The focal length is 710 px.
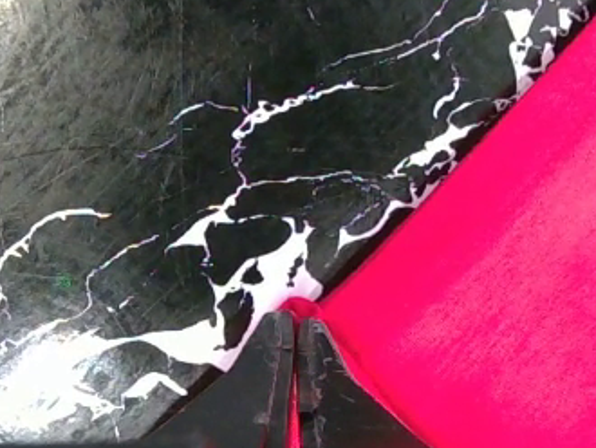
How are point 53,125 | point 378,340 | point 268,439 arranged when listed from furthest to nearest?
1. point 378,340
2. point 53,125
3. point 268,439

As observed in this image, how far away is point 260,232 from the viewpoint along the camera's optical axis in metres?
0.152

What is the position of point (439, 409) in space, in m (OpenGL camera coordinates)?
(0.035, -0.046, -0.171)

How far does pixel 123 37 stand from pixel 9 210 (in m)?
0.041

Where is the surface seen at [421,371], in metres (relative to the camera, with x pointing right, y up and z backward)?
(0.030, -0.035, -0.167)

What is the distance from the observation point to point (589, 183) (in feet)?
0.529

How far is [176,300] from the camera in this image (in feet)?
0.502

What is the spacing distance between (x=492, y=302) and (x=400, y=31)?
0.066 meters

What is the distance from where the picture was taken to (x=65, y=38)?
13.4 cm

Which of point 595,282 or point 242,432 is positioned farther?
point 595,282

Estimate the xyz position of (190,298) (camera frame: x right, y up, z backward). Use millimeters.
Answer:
(-23, -16, -154)

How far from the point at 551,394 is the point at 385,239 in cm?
6.2

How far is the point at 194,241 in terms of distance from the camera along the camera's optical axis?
0.150m

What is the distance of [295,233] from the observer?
15.4 cm

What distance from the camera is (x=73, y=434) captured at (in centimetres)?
15.8

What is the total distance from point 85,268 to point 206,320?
0.028 m

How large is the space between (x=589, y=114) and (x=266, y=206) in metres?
0.074

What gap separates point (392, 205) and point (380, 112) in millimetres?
21

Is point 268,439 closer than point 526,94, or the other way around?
point 268,439

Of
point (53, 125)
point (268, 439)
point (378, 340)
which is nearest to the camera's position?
point (268, 439)

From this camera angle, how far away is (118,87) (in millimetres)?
138

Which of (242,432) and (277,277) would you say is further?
(277,277)

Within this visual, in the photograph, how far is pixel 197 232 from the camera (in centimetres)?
15.0
